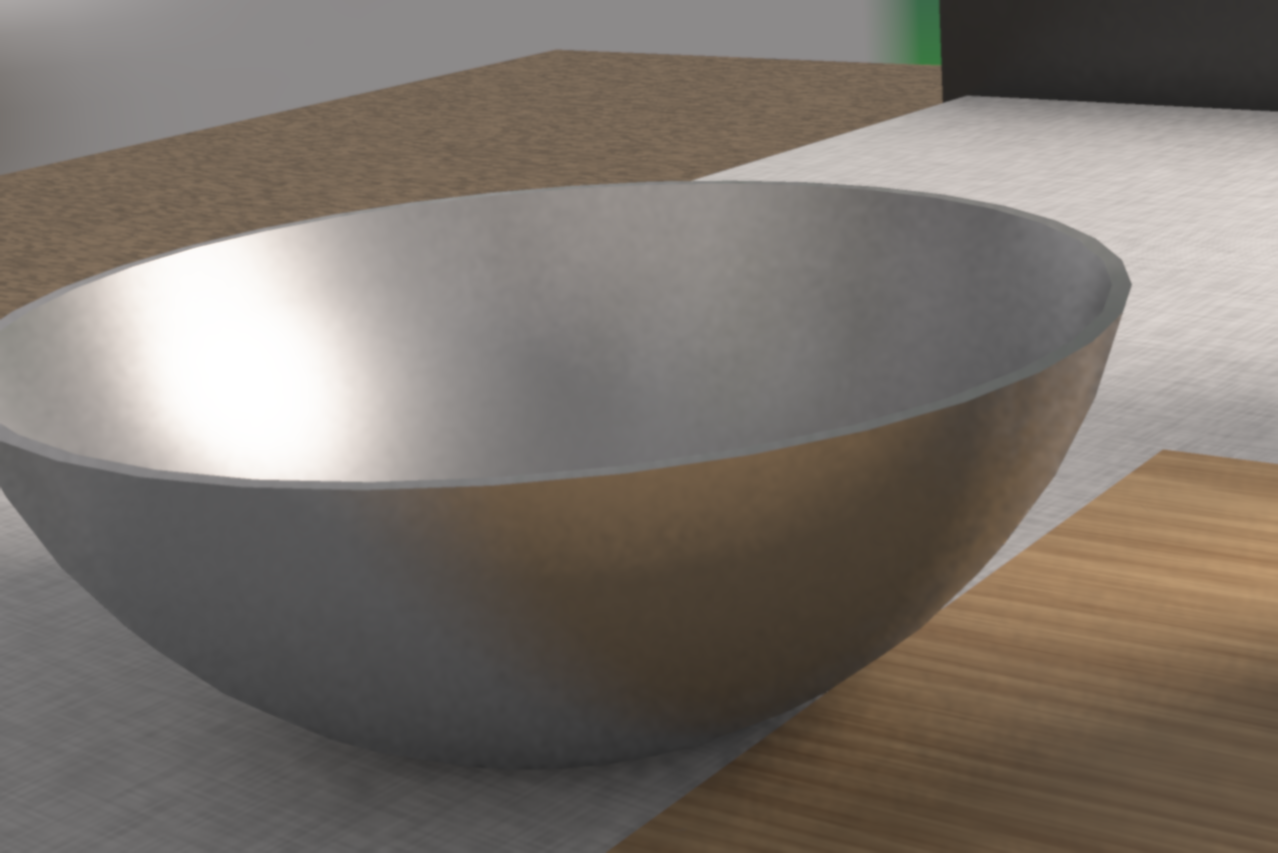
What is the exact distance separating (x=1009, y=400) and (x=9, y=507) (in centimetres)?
26.3

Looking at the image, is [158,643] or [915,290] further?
[915,290]

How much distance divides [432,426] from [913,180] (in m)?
0.350

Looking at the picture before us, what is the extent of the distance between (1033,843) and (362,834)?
9.6 centimetres

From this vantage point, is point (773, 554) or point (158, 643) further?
point (158, 643)

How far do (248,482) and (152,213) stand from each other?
436.3 cm

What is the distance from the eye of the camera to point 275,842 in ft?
1.064

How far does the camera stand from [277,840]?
1.066ft

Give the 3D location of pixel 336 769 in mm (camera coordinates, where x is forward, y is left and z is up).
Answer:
(346, 47, -53)

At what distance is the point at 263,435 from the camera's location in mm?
415

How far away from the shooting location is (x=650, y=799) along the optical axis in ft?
1.077

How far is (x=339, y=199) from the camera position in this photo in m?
4.511

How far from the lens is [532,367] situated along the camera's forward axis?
440mm

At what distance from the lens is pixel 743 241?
43.6cm

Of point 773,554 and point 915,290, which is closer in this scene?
point 773,554

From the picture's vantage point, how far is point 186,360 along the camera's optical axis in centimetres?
41.0

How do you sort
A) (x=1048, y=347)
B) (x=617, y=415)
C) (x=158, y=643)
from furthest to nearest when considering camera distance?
(x=617, y=415) > (x=1048, y=347) > (x=158, y=643)

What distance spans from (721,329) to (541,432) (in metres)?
0.040

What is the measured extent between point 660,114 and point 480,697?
4.972 metres

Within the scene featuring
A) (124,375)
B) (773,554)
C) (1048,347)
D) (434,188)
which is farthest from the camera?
(434,188)

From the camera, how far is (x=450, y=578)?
280 mm

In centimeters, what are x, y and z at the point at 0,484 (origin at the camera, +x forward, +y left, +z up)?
(32.2, 9.2, -0.8)

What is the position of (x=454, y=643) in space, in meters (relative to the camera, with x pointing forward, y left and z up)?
(0.289, 0.024, -0.028)
